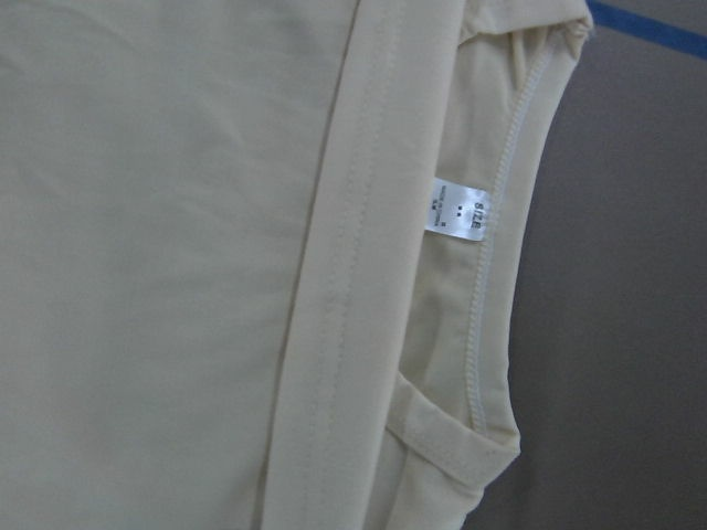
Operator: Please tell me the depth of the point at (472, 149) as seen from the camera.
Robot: Its depth is about 8.2 inches.
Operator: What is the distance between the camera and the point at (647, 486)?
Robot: Depth: 8.0 inches.
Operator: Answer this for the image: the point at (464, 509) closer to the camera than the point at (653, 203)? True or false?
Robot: true
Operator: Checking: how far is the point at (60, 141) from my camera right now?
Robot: Approximately 7.5 inches.
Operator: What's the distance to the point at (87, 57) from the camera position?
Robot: Depth: 7.6 inches.
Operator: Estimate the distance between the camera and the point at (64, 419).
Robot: The camera is 7.1 inches from the point at (64, 419).
